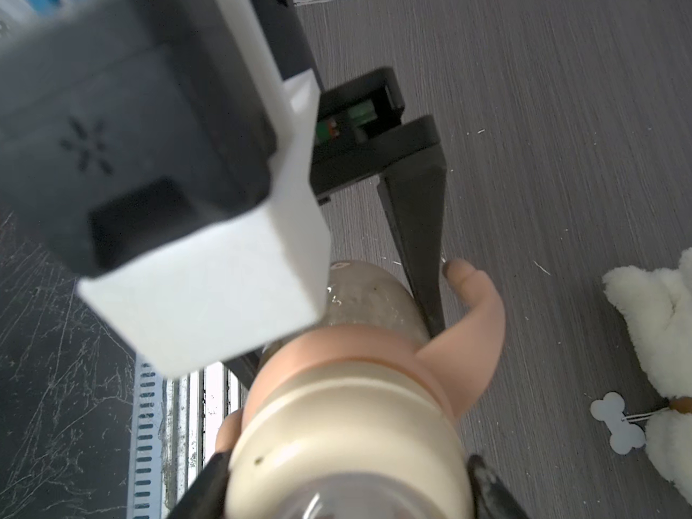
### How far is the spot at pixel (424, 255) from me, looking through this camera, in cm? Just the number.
13.6

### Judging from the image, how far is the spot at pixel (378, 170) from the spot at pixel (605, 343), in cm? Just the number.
40.9

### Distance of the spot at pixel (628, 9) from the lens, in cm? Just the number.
50.2

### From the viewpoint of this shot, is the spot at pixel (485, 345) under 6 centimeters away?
No.

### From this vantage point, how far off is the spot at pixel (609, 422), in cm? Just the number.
37.2

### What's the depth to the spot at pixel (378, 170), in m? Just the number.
0.124

